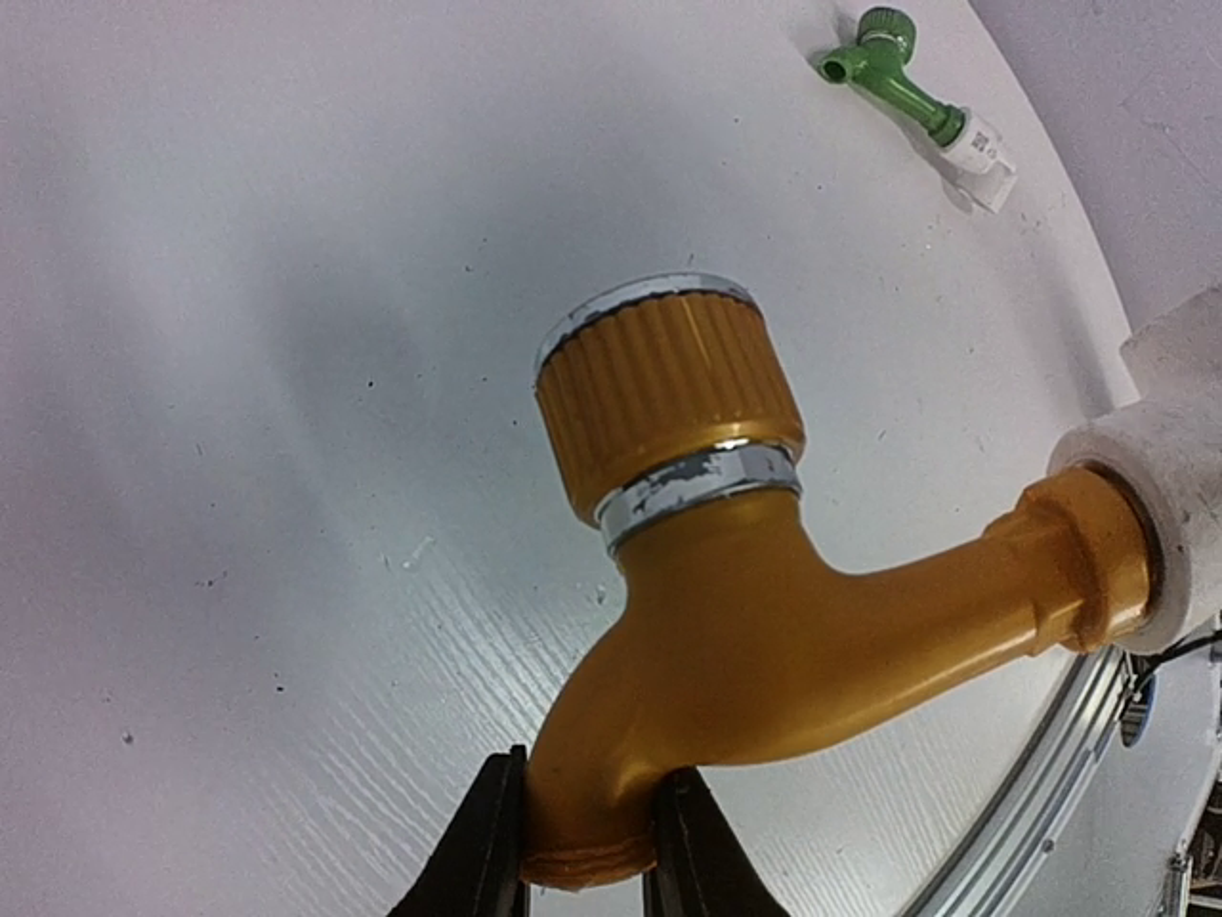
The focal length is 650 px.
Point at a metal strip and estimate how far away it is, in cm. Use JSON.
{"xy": [986, 877], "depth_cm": 30.0}
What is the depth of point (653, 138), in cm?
26.6
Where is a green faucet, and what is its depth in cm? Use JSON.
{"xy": [871, 65], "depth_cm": 31.4}
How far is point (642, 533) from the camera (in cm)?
8.4
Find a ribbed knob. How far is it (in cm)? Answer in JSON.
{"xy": [659, 371], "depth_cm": 8.4}
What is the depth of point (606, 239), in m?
0.250
